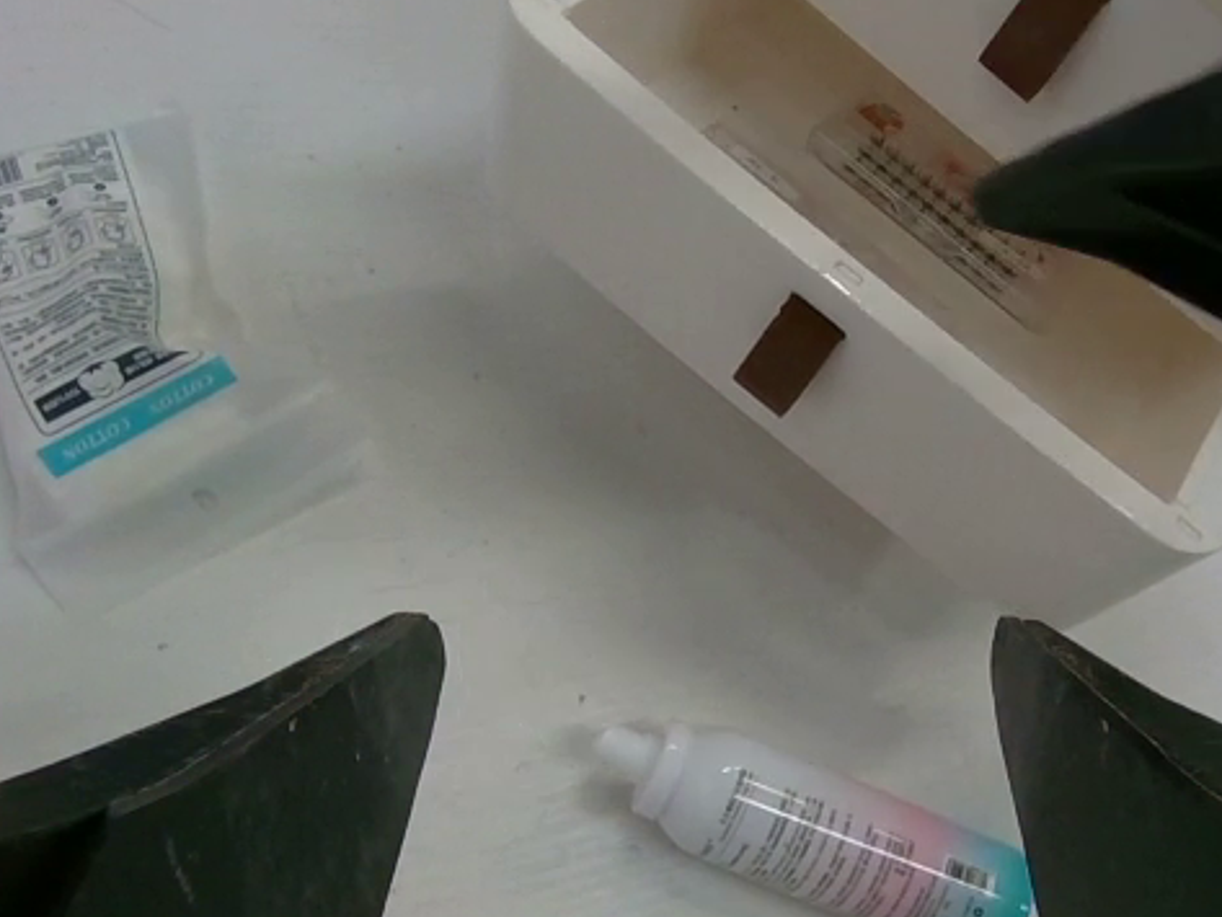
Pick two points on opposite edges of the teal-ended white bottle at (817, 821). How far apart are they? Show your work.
True size ≈ 4.1 cm
Edges: (788, 893), (836, 776)
Size in pixels = √((836 − 788)² + (893 − 776)²) = 126 px
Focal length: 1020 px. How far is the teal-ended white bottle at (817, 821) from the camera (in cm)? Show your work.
Depth = focal length × true size / size in pixels = 1020 × 4.1 / 126 = 33.2 cm
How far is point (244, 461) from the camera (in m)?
0.342
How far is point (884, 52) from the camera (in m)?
0.319
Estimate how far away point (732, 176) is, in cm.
29.1
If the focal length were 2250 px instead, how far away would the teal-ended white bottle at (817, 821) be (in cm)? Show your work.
Depth = focal length × true size / size in pixels = 2250 × 4.1 / 126 = 73.2 cm
